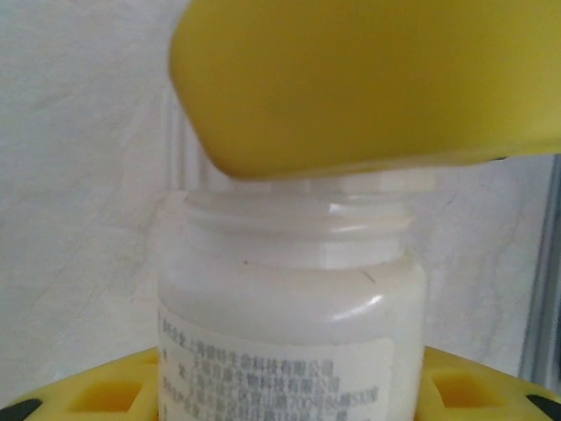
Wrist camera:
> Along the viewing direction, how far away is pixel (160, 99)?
0.397m
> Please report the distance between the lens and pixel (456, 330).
0.350m
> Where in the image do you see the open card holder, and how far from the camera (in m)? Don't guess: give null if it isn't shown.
null
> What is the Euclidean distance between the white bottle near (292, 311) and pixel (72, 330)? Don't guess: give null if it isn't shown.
0.283m
